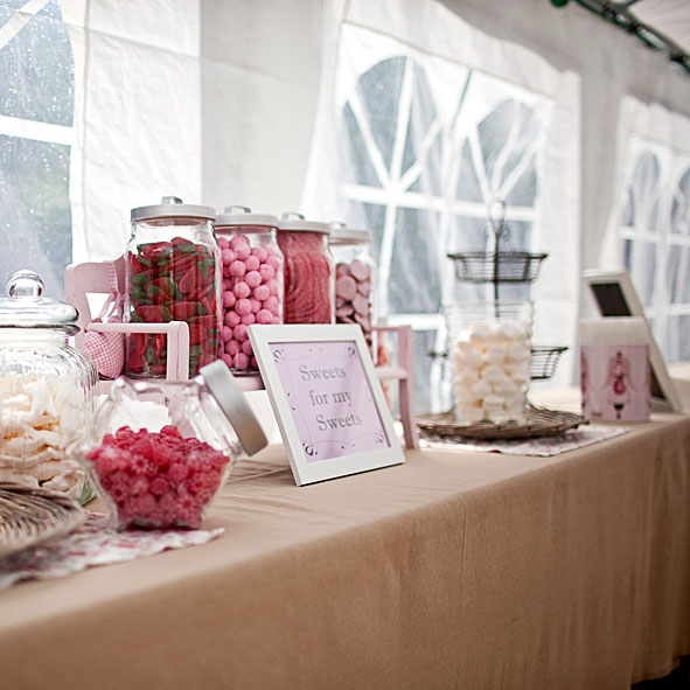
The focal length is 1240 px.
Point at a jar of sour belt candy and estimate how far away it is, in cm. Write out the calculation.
Position in the image: (173, 283)
Edges: (164, 374), (175, 196)
Size in pixels = √((175 − 164)² + (374 − 196)²) = 178 px
Actual size ≈ 24.3 cm
Depth = focal length × actual size / size in pixels = 1240 × 24.3 / 178 = 169.3 cm
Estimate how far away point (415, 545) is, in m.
1.49
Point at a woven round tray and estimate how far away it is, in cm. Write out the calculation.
Position in the image: (500, 431)
Edges: (418, 427), (585, 423)
Size in pixels = √((585 − 418)² + (427 − 423)²) = 167 px
Actual size ≈ 28.3 cm
Depth = focal length × actual size / size in pixels = 1240 × 28.3 / 167 = 210.1 cm
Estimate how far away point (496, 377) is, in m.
2.17
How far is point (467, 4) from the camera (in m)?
3.04
